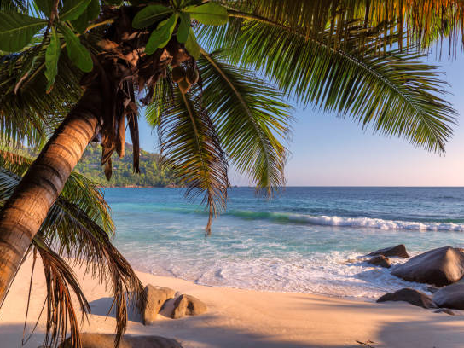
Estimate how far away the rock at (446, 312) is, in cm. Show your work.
Endpoints: (434, 310), (455, 314)
Physical span ≈ 39.3 cm
Span in pixels = √((455 - 434)² + (314 - 310)²) = 21 px
Focal length ≈ 270 px
Depth = focal length · physical span / span in pixels = 270 · 39.3 / 21 = 505.3 cm
